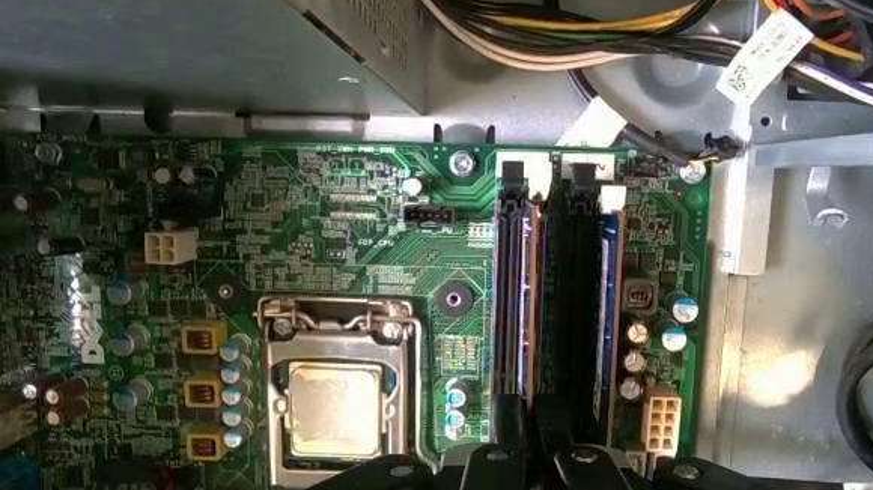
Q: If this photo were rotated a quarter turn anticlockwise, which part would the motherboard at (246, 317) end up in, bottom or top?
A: Bottom
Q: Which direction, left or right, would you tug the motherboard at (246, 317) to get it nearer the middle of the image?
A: Right
